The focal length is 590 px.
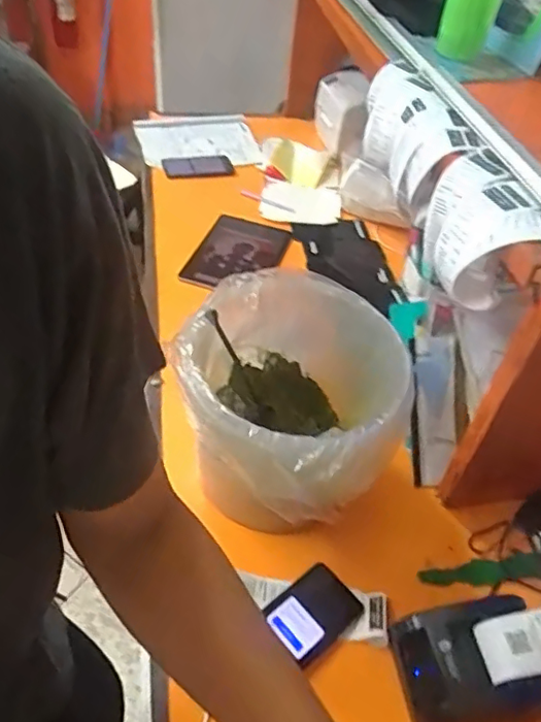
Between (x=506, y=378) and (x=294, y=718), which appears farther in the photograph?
(x=506, y=378)

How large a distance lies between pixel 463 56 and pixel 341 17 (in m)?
0.263

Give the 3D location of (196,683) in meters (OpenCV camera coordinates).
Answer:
(-0.050, 0.216, 0.397)

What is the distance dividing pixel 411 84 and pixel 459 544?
24.59 inches

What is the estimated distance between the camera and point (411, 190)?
781 millimetres

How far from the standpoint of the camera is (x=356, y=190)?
4.422ft

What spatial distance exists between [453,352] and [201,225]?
2.258 ft

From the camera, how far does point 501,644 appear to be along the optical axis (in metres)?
0.615

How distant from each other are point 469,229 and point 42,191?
50.6 centimetres

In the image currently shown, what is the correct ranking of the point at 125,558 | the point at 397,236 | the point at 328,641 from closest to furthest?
the point at 125,558
the point at 328,641
the point at 397,236

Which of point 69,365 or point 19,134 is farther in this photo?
point 69,365

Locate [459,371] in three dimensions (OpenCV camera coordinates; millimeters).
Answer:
(265, 15, 835)

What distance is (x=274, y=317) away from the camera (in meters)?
0.812

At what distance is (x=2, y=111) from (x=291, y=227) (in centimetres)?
109.4

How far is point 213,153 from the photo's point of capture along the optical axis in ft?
4.668

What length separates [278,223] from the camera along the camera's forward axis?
127.0 cm

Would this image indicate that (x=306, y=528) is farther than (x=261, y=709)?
Yes

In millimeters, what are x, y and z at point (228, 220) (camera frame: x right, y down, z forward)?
(-93, -308, 1279)

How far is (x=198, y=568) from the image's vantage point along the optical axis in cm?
41.7

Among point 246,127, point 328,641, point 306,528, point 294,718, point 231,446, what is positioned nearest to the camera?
point 294,718

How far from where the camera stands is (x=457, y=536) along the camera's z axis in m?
0.780

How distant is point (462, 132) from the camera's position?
2.327 feet

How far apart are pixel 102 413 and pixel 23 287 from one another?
94 millimetres
